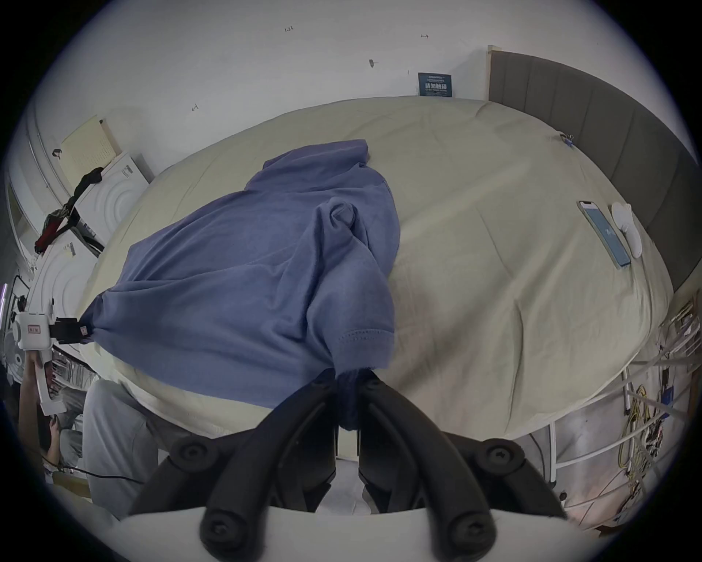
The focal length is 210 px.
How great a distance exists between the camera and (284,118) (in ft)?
2.173

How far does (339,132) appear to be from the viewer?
1.336ft

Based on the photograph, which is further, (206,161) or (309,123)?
(206,161)

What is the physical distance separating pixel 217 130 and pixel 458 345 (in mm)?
1409

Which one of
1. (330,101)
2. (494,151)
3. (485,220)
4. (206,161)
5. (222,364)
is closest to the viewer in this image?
(222,364)

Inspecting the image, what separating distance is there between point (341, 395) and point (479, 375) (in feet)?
0.377

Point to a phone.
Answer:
(604, 231)

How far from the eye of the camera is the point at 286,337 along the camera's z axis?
0.168m

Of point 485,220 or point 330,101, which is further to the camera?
point 330,101

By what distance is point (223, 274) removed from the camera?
0.219 metres

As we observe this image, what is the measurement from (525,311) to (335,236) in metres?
0.192

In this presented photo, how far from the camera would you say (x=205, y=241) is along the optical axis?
0.263 m

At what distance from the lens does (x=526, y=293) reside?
154mm

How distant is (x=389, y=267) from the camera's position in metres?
0.193

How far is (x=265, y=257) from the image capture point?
0.728 feet

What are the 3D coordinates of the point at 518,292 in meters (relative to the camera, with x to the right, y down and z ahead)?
(0.160, 0.011, 0.156)

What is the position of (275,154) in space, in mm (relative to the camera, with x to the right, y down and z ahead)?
(-172, -288, 397)

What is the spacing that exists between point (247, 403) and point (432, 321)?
17.9 centimetres

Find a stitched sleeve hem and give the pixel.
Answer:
(365, 337)
